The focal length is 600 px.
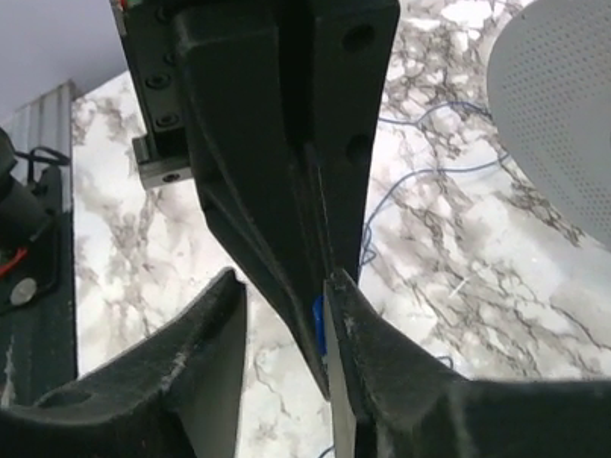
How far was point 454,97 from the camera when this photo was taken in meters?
0.510

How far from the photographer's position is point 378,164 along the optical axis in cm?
49.8

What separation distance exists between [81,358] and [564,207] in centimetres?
39.1

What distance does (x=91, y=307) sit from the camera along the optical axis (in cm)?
53.3

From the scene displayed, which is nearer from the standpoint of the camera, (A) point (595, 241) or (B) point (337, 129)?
(B) point (337, 129)

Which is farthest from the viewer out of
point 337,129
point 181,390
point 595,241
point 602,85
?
point 595,241

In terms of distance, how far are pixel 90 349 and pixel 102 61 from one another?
19.07 inches

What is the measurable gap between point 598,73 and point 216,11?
0.211 m

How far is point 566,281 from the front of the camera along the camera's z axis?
372mm

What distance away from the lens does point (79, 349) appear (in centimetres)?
50.5

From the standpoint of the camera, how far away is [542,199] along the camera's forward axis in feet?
1.361

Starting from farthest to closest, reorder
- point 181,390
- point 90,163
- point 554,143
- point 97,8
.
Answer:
point 97,8 > point 90,163 > point 554,143 > point 181,390

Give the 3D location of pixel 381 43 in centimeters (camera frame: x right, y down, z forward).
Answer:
(1.8, -4.3, 13.6)

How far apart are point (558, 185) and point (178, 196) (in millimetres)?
355

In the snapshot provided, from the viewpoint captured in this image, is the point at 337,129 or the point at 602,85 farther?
the point at 602,85

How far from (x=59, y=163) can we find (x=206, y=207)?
22.00 inches

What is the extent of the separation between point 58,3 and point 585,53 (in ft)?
2.310

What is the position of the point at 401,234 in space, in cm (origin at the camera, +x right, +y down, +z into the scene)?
(7.1, 0.4, 44.5)

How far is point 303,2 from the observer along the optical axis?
13.0cm

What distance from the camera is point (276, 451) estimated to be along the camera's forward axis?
38.2 cm

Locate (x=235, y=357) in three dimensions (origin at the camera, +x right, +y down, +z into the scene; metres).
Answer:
(-0.014, 0.026, 0.123)

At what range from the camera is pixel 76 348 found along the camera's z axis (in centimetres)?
51.1

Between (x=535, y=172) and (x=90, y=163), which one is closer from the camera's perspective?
(x=535, y=172)
